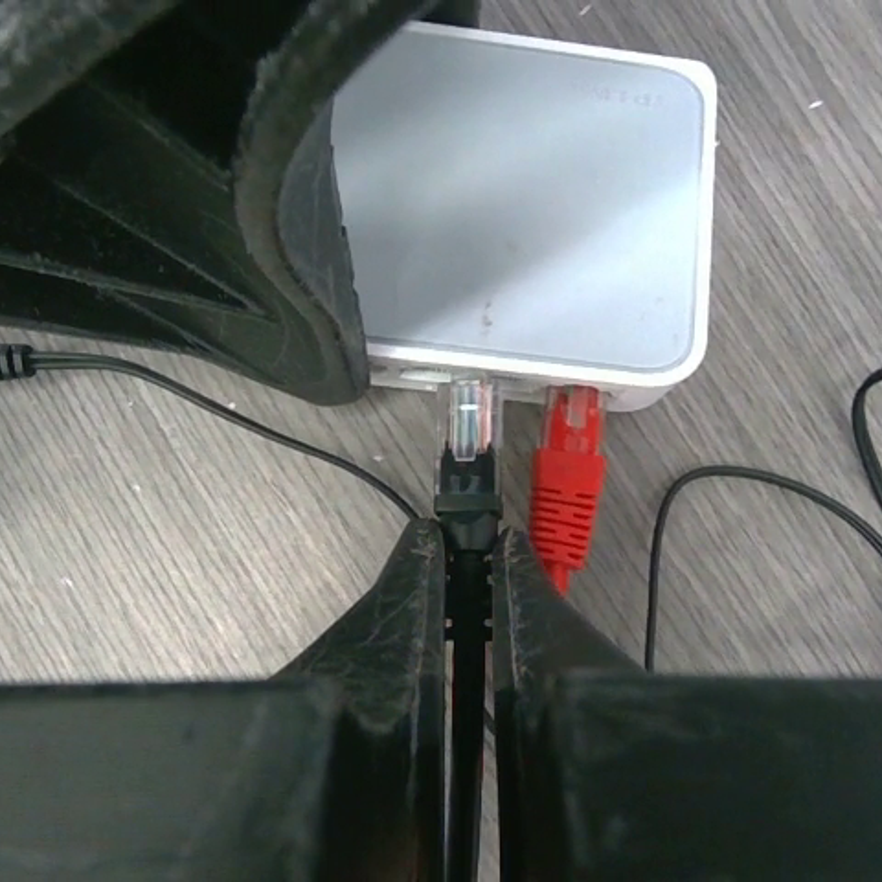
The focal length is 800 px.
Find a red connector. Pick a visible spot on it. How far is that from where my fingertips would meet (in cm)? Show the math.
Where the fingertips would meet: pixel (474, 547), depth: about 14.9 cm
Red connector: pixel (566, 460), depth: about 15.0 cm
Forward = object depth - fingertip depth = 15.0 - 14.9 = 0.1 cm
Right of the fingertips: about 1.7 cm
Down from the fingertips: about -1.6 cm
Straight-line distance = sqrt(forward^2 + right^2 + down^2) = sqrt(0.1^2 + 1.7^2 + (-1.6)^2) = 2.3 cm
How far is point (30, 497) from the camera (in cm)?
16.3
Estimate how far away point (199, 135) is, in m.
0.063
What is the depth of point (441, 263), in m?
0.147
